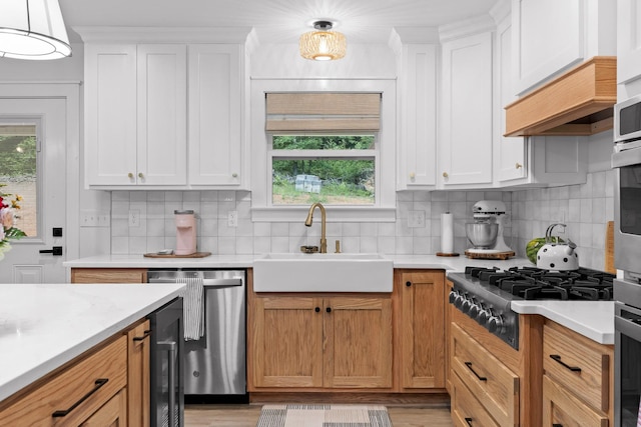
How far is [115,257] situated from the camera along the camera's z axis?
3652mm

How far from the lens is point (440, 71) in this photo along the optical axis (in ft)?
11.8

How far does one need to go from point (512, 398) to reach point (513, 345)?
0.60ft

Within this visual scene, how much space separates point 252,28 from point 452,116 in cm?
141

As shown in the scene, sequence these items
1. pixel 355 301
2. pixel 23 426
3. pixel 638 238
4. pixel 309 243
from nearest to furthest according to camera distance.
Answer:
1. pixel 23 426
2. pixel 638 238
3. pixel 355 301
4. pixel 309 243

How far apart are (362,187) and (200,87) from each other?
52.5 inches

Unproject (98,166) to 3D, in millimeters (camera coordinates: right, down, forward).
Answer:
(-1469, -312, 3576)

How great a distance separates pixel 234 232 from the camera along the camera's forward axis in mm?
3889

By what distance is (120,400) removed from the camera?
1.53 meters

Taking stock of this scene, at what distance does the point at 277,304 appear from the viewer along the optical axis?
10.7 ft

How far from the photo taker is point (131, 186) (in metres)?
3.58

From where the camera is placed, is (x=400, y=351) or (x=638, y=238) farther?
(x=400, y=351)

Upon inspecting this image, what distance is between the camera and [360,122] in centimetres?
387

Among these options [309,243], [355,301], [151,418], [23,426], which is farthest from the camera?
[309,243]

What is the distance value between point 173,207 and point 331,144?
123cm

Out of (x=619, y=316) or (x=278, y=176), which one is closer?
(x=619, y=316)

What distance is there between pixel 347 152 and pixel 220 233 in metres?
1.09

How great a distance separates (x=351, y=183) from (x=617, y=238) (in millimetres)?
2698

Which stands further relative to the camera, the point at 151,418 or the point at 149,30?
the point at 149,30

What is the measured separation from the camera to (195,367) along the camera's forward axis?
329 centimetres

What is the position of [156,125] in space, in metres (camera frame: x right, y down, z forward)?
(-1.08, -0.58, 3.56)

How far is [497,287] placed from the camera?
2.28 m

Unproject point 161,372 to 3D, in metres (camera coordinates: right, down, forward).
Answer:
(-0.54, 0.54, 1.83)
